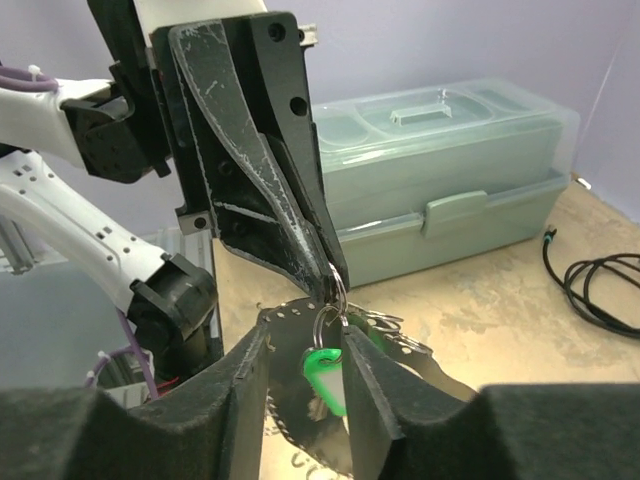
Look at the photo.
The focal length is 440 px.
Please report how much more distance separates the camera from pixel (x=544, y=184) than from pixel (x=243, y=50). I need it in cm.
Around 45.0 centimeters.
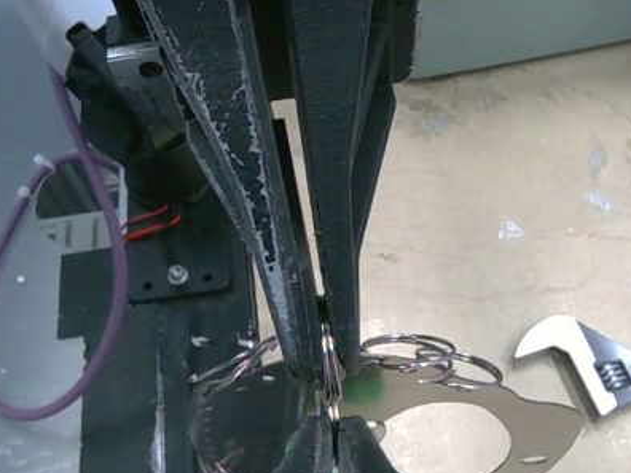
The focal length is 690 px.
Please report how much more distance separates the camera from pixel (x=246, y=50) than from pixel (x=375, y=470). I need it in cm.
Around 2.8 centimeters.
